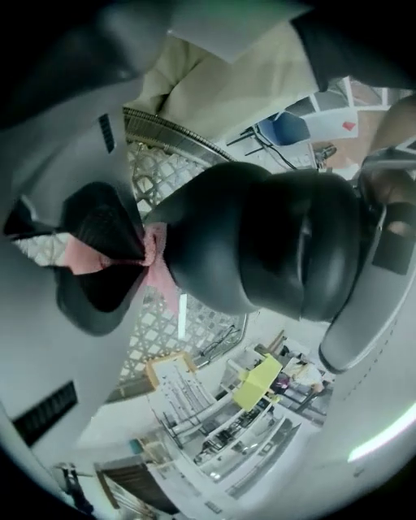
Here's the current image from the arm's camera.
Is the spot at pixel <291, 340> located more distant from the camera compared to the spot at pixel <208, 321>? yes
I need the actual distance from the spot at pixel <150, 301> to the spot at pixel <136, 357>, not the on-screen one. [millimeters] 139 mm
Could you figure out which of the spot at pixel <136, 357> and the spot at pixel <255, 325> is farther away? the spot at pixel <255, 325>
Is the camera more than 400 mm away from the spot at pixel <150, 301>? no
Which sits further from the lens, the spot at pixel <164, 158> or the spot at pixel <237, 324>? the spot at pixel <237, 324>
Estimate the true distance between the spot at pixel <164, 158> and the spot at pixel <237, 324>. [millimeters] 505 mm
